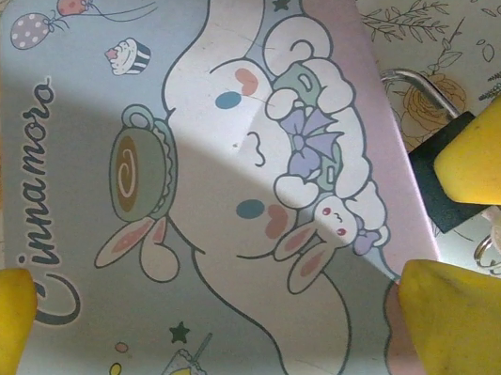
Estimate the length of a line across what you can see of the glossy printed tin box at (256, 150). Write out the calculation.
True span ≈ 13.6 cm
Edges: (4, 154), (403, 148)
Span in the image = √((403 − 4)² + (154 − 148)²) = 399 px
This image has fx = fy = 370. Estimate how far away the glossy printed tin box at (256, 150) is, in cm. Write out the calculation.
Distance from the camera = focal length × true span / span in the image = 370 × 13.6 / 399 = 12.6 cm
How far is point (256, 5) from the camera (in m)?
0.131
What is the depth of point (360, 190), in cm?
11.1
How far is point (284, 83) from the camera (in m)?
0.123
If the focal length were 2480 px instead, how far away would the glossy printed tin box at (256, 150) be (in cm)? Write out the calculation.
Distance from the camera = focal length × true span / span in the image = 2480 × 13.6 / 399 = 84.5 cm
